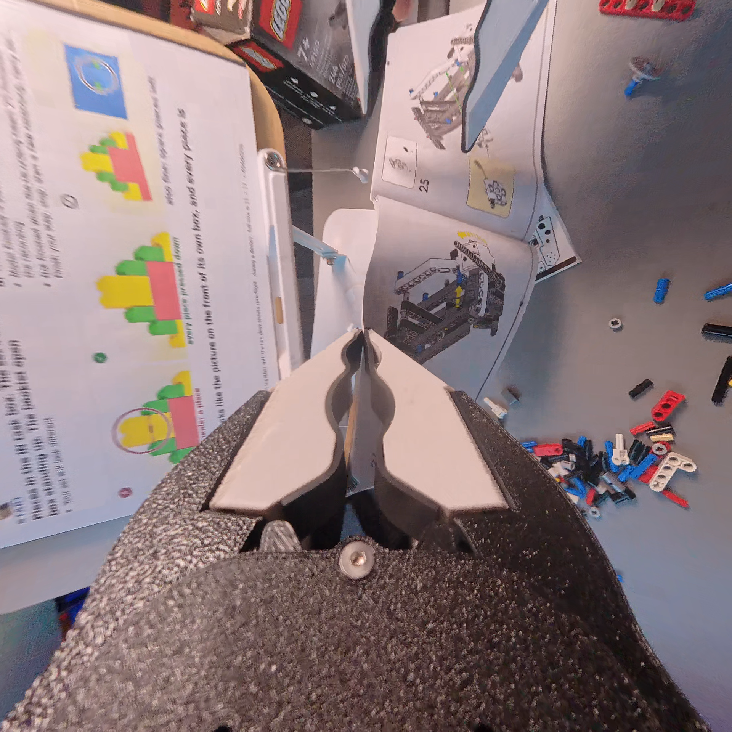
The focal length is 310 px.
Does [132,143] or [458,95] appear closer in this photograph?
[132,143]

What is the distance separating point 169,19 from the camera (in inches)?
51.57

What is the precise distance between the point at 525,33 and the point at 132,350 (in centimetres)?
25.7

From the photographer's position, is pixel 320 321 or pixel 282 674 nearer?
pixel 282 674

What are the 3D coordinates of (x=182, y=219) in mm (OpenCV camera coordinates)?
(-116, -92, 193)

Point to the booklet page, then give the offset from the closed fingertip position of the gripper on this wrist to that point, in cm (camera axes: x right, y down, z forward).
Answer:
(448, 300), offset (4.8, -2.4, 2.7)

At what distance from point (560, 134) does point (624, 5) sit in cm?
7.2

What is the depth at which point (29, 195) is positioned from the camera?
16.3 cm

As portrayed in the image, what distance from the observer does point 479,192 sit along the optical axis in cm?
26.6

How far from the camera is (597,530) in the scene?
0.264 metres

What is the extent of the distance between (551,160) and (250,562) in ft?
1.050

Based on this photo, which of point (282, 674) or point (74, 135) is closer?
point (282, 674)

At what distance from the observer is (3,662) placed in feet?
8.701

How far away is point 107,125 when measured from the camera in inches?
6.79

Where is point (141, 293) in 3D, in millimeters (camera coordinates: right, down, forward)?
(-138, -44, 189)

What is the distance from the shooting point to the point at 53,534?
186mm

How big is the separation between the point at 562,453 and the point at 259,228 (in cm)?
30.3

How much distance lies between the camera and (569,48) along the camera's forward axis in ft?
0.741

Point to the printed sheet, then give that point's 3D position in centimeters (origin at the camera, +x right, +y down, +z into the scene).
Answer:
[131, 253], at (-14.1, -6.7, 18.5)
